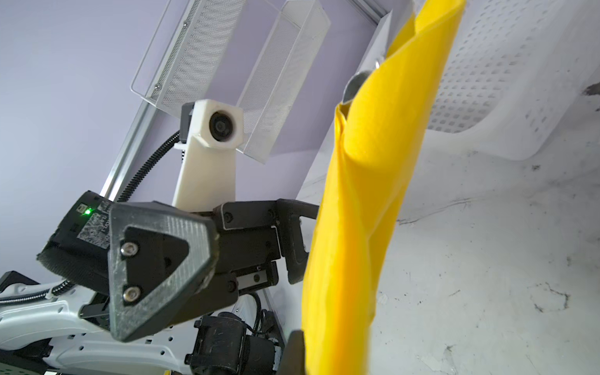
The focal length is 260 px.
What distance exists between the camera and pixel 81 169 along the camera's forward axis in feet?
1.905

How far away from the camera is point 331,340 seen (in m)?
0.064

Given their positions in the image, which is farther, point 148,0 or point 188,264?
point 148,0

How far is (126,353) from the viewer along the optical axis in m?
0.387

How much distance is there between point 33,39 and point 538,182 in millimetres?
821

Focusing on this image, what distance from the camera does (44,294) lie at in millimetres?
323

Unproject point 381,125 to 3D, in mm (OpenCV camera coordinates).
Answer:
(24, -17, 76)

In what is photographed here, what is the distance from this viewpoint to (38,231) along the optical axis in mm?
579

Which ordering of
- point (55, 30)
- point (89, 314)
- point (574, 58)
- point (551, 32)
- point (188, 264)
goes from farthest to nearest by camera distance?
point (55, 30) → point (89, 314) → point (574, 58) → point (551, 32) → point (188, 264)

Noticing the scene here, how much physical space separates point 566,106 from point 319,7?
450mm

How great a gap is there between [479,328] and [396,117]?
23.8 centimetres

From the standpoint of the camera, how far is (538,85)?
180 millimetres

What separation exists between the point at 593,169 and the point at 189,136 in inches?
12.32

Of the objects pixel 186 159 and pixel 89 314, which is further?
pixel 89 314

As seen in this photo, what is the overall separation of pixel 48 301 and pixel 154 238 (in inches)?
11.59

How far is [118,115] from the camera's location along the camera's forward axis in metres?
0.581

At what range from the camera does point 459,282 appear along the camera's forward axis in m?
0.251

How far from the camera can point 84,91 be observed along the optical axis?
0.556m

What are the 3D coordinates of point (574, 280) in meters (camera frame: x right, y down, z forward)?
(0.200, 0.063, 0.183)

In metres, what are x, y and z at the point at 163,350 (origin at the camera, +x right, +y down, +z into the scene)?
(-0.200, 0.225, 0.386)

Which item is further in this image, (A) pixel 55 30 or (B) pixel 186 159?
(A) pixel 55 30

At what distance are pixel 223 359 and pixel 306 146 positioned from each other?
0.509 meters

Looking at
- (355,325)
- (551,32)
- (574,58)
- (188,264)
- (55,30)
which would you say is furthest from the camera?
(55,30)
